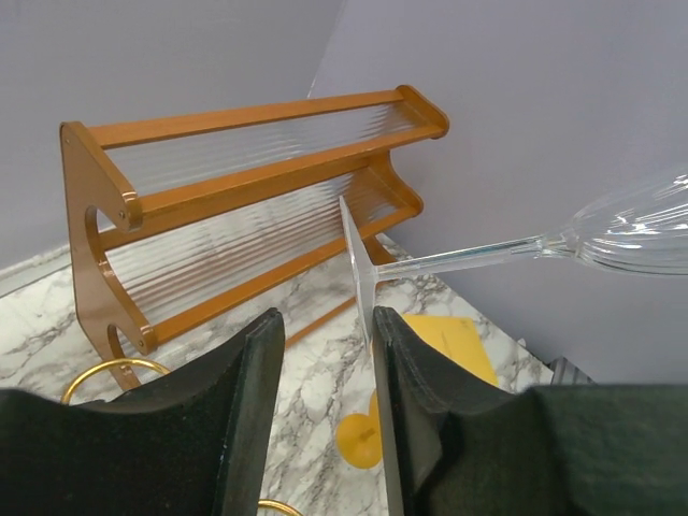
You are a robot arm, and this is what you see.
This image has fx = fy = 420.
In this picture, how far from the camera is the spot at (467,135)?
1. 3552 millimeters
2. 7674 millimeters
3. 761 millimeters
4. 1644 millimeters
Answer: 3
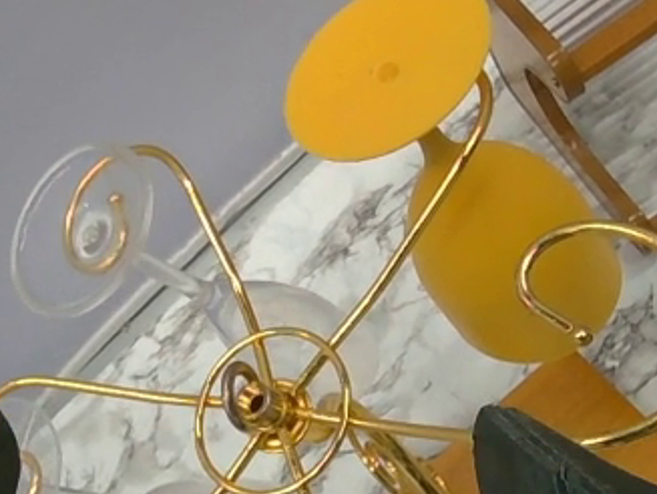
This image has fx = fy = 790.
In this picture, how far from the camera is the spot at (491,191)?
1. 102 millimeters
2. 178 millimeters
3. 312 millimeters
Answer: 3
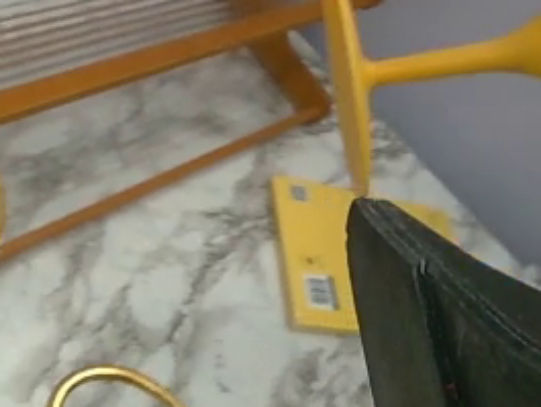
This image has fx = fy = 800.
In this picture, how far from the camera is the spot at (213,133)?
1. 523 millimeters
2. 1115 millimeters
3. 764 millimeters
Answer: 3
